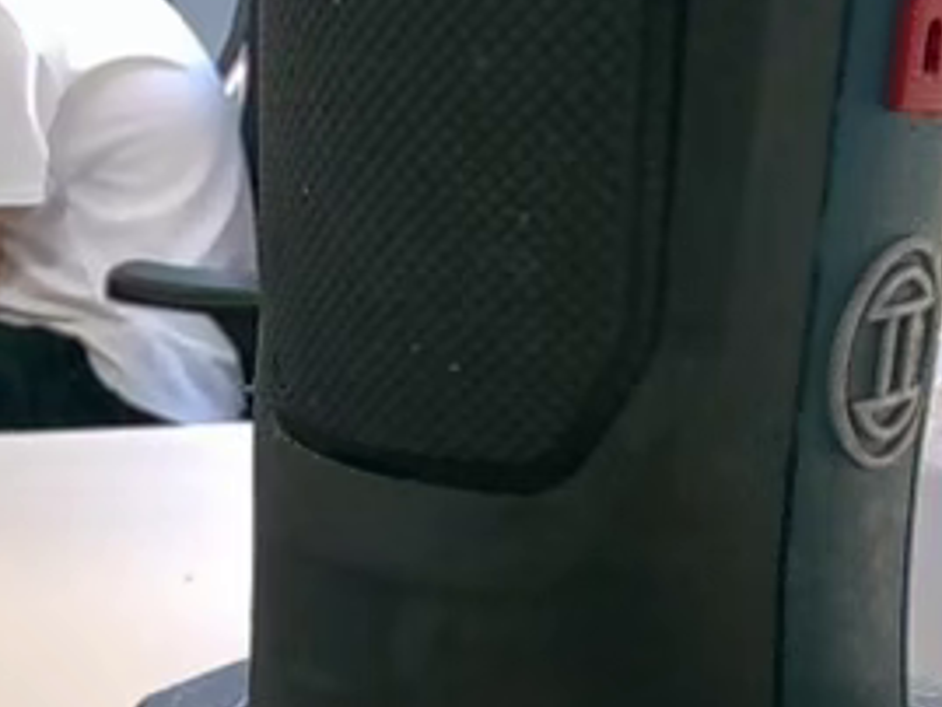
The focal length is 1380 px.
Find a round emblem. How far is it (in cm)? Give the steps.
Pixel: (887, 341)
Edge pixels: (866, 467), (901, 242)
Size in pixels = √((901 - 866)² + (467 - 242)²) = 228 px
True size ≈ 1.0 cm
Depth = focal length · true size / size in pixels = 1380 · 1.0 / 228 = 6.1 cm
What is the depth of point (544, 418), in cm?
6.1
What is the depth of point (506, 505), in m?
0.06
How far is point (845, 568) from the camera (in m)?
0.07
